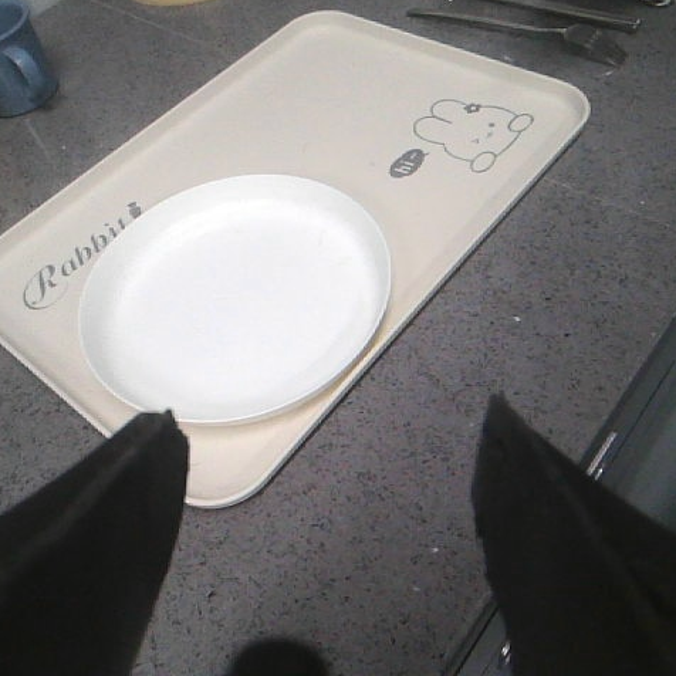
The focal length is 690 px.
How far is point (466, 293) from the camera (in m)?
0.402
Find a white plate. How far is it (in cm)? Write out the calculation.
Pixel: (242, 293)
Edge pixels: (84, 350), (386, 249)
Size in pixels = √((386 − 84)² + (350 − 249)²) = 318 px
Physical size ≈ 18.1 cm
Depth = focal length × physical size ÷ size in pixels = 690 × 18.1 ÷ 318 = 39.3 cm
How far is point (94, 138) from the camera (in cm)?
54.8
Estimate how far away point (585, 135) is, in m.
0.469
